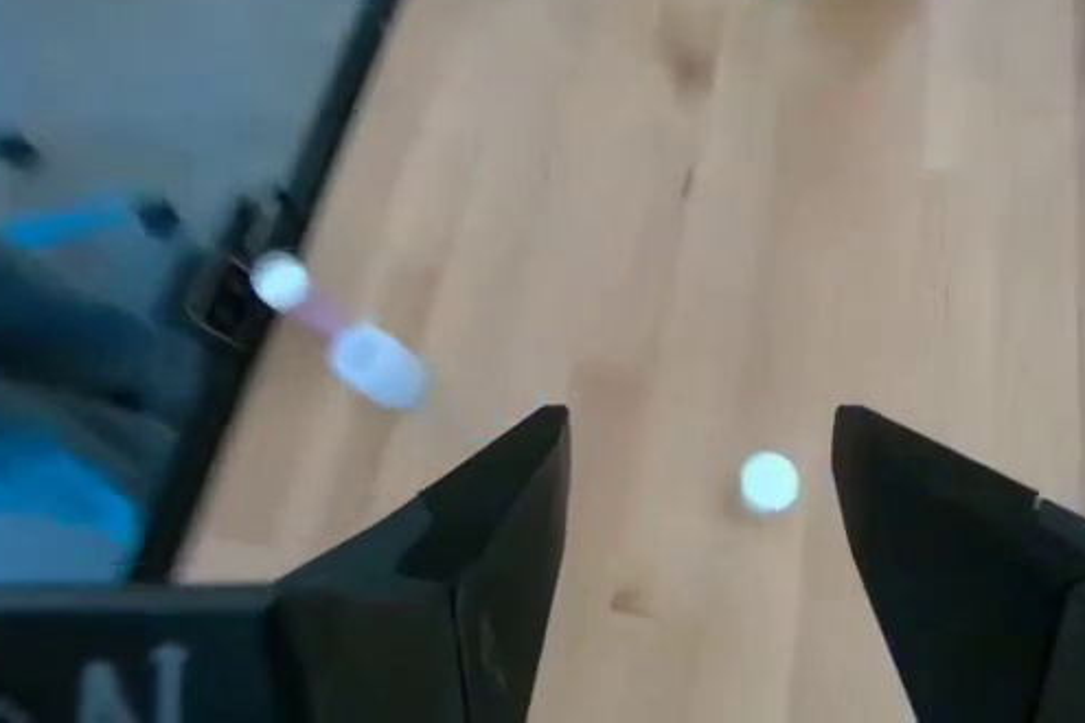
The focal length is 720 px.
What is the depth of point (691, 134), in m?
0.469
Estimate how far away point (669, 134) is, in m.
0.470
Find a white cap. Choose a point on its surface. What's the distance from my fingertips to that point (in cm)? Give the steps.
Where the fingertips would meet: pixel (701, 450), depth ≈ 10.9 cm
White cap: pixel (277, 272), depth ≈ 37.7 cm
Forward = object depth - fingertip depth = 37.7 - 10.9 = 26.8 cm
Right of the fingertips ≈ -19.8 cm
Down from the fingertips ≈ -4.8 cm
Total distance = sqrt(forward^2 + right^2 + down^2) = sqrt(26.8^2 + (-19.8)^2 + (-4.8)^2) = 33.7 cm
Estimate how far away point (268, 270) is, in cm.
37.7
